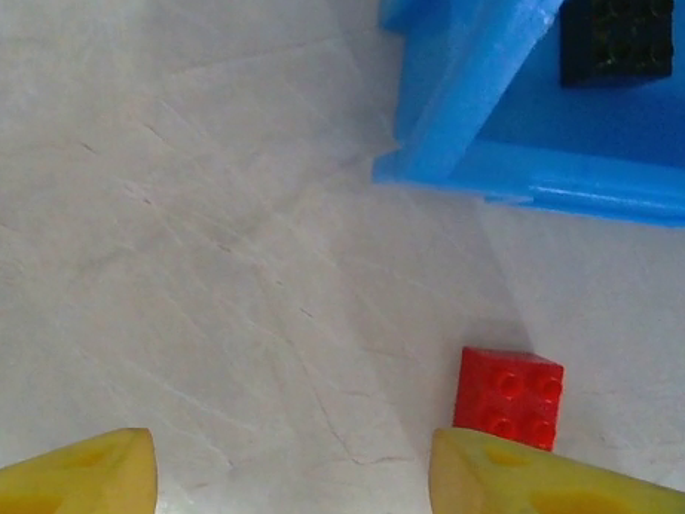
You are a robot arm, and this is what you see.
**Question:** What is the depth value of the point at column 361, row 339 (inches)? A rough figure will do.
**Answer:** 9 in

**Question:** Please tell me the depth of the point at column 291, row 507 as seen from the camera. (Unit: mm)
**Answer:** 222 mm

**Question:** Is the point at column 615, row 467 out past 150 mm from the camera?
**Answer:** yep

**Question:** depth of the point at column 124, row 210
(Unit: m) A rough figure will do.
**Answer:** 0.20 m

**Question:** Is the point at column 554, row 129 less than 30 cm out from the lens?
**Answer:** yep

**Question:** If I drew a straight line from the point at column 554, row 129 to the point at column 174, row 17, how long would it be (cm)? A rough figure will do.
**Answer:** 15 cm

